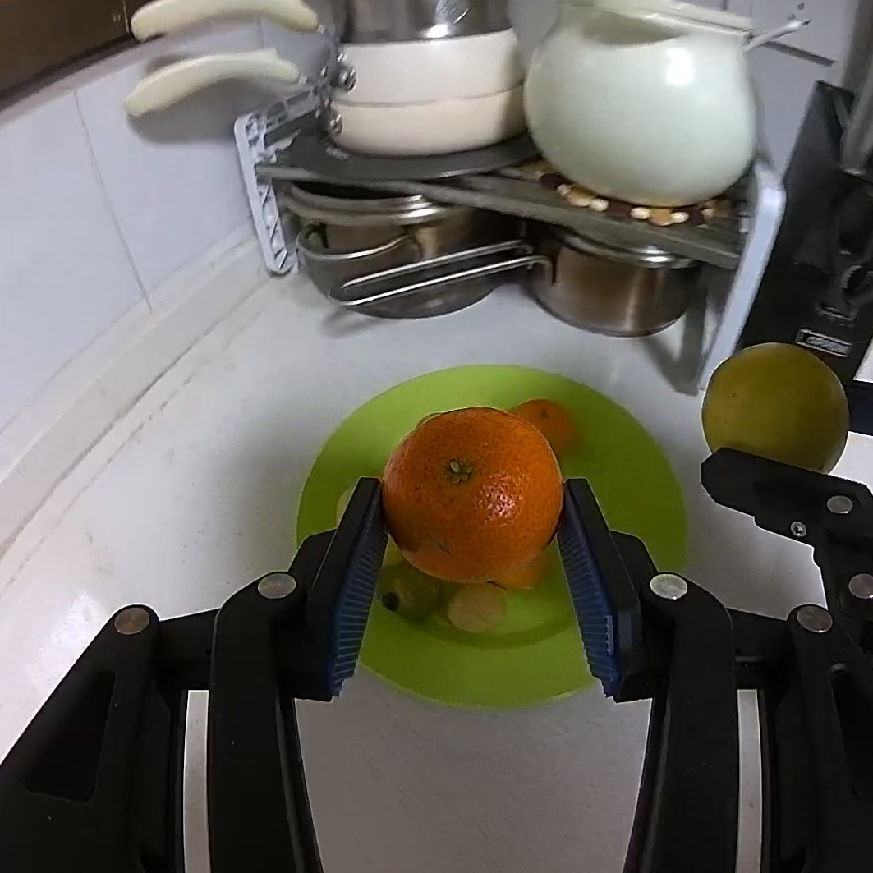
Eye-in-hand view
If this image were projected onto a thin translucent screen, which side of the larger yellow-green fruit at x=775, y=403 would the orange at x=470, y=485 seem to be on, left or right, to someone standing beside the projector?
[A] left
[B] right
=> [A]
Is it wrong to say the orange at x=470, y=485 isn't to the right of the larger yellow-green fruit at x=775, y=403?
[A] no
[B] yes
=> [A]
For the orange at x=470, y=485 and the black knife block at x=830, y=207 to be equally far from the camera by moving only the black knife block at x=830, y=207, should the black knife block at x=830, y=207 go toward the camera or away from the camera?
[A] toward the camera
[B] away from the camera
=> [A]
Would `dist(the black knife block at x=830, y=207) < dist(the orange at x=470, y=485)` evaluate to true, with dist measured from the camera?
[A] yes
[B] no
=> [B]
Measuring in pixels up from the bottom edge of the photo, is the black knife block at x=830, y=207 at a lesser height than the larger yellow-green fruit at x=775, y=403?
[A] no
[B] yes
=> [A]
